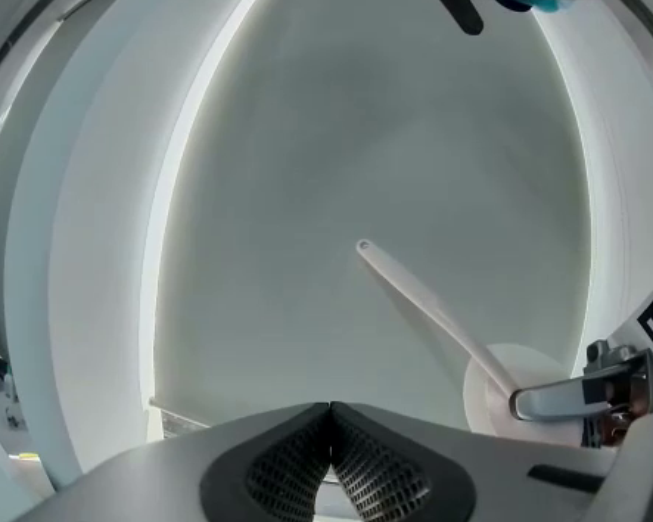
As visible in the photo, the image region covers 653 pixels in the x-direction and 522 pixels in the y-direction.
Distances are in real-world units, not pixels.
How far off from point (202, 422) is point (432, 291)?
44.1cm

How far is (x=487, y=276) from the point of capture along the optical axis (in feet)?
0.948

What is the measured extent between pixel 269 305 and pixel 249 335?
56mm

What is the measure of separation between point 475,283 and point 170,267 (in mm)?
476

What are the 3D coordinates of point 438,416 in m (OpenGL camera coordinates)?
(0.179, -0.241, -0.276)

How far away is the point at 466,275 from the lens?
292 mm

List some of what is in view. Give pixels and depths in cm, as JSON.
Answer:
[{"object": "handle", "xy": [426, 308], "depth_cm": 29.0}]

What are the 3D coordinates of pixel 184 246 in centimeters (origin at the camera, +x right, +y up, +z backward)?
(-22.5, 2.8, -32.6)

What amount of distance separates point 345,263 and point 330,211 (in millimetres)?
75

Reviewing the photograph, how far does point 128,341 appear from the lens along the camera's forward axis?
0.284 meters

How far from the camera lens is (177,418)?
30.1 centimetres

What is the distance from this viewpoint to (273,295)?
1.017 ft

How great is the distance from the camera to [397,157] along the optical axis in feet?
1.023

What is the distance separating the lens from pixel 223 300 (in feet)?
1.034

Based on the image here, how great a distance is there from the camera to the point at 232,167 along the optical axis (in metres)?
0.328
